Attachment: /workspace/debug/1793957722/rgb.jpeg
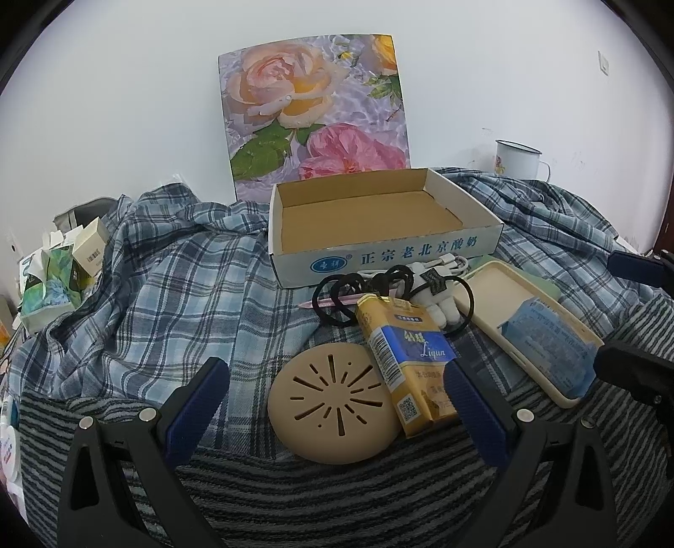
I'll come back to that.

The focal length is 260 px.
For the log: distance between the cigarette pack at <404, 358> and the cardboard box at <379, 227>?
Estimated: 0.212 m.

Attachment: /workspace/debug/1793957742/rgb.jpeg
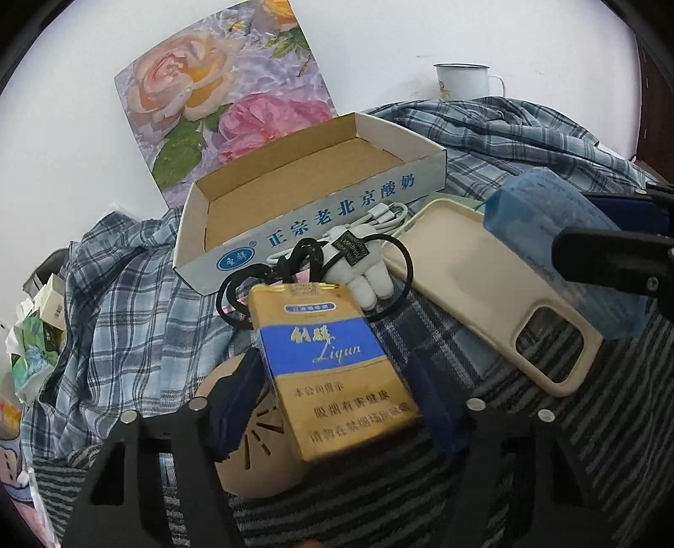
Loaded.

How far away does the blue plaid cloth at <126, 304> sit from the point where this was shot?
That's 0.214 m.

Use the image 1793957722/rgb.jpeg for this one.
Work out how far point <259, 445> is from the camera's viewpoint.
About 0.124 m from the camera.

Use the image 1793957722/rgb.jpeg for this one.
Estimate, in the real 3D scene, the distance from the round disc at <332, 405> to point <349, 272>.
My estimate is 0.127 m.

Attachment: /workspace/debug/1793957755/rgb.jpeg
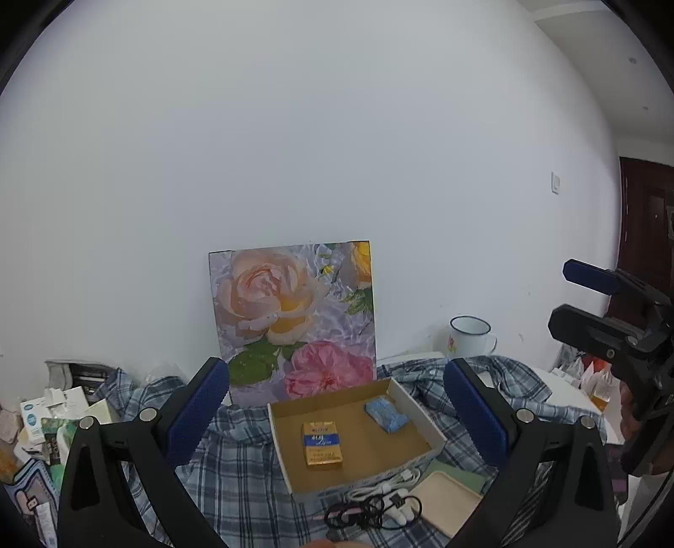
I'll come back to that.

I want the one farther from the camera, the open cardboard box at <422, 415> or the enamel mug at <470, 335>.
That would be the enamel mug.

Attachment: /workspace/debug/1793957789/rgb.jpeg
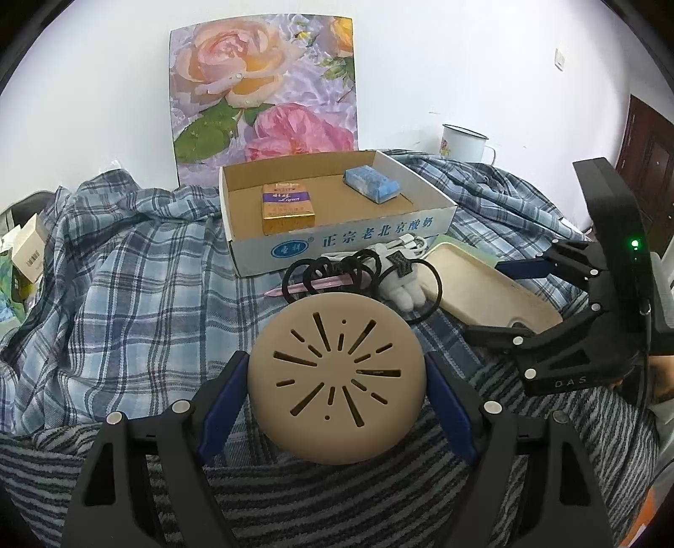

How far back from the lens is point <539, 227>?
I'd say 0.287 m.

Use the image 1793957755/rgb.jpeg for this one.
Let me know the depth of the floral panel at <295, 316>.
0.457 m from the camera.

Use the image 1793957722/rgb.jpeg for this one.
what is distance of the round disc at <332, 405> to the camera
Somewhere near 0.133 m.

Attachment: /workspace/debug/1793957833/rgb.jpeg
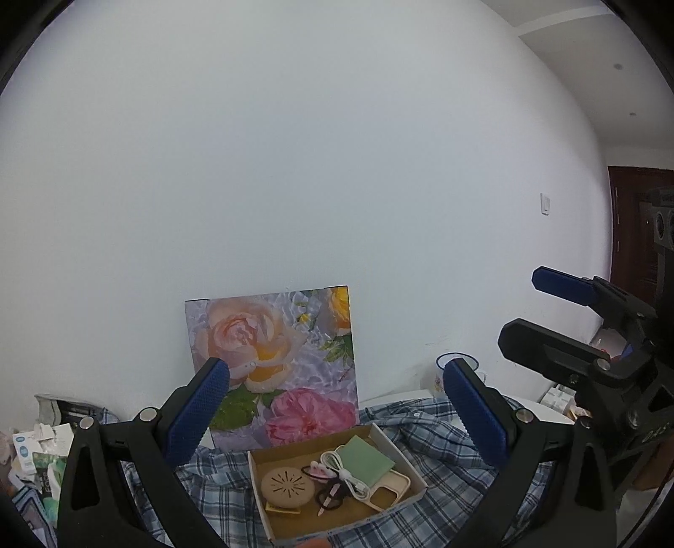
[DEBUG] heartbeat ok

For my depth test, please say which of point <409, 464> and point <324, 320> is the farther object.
Looks like point <324, 320>.

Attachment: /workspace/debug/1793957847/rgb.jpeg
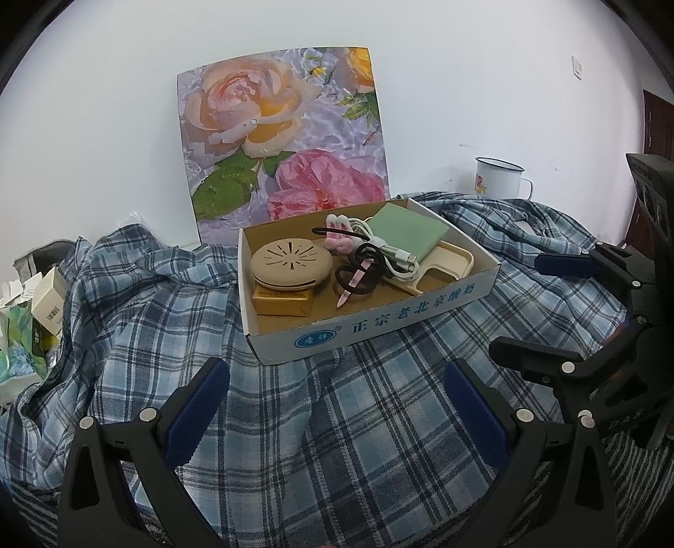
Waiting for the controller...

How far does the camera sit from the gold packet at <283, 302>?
It's about 0.227 m away.

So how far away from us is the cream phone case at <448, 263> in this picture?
Depth: 0.254 m.

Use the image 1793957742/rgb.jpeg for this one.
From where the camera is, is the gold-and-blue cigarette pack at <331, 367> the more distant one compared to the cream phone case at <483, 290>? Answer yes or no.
No

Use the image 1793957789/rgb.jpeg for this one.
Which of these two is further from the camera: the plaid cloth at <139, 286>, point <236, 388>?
It would be the plaid cloth at <139, 286>.

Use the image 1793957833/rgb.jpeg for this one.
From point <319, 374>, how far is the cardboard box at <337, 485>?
About 0.208 m apart.

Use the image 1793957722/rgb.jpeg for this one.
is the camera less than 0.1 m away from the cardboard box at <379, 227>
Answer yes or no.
No

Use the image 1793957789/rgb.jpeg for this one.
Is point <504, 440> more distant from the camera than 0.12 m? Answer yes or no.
No

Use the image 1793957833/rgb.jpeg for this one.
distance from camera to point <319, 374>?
Somewhere near 0.457 m.

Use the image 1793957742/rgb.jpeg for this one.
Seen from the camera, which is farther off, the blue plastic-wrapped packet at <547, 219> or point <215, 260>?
Point <215, 260> is further away.

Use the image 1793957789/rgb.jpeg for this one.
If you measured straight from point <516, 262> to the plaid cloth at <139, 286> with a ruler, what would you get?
Around 0.350 m.

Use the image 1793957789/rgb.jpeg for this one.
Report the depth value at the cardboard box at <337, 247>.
Its depth is about 0.229 m.

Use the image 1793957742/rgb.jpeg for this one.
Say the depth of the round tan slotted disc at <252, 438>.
Maybe 0.103 m.

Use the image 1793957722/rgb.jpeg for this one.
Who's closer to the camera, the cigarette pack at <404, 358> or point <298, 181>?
The cigarette pack at <404, 358> is nearer.

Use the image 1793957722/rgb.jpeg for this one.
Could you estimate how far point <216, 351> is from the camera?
About 0.186 m.

